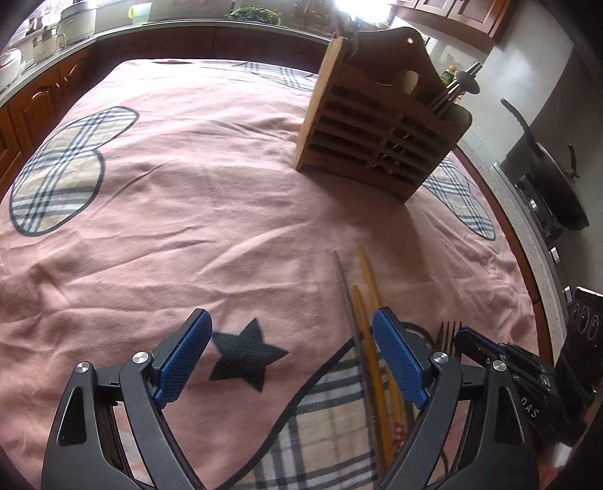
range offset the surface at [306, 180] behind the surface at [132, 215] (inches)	2.9
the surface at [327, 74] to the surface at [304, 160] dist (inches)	3.5
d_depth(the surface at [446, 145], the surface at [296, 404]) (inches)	2.5
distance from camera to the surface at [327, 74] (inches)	6.0
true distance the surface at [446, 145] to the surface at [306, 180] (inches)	6.0
